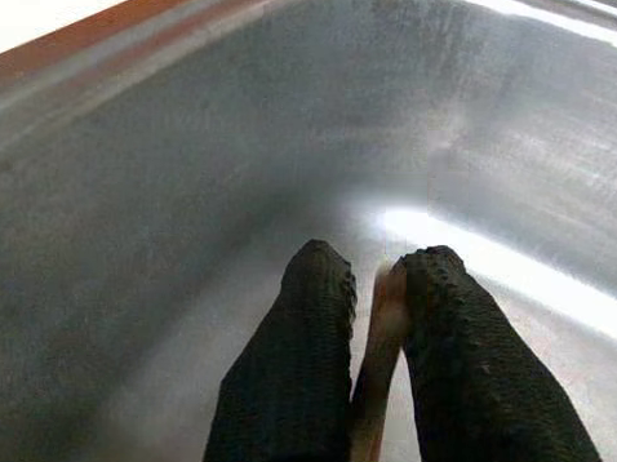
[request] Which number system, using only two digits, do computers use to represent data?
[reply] Binary
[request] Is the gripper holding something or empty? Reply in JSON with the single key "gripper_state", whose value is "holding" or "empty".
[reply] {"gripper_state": "holding"}
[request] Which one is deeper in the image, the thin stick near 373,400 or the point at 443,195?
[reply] the point at 443,195
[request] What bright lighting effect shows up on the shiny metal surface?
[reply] A white glare or reflection
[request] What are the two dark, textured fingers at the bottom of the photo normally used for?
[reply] Gripping and holding objects
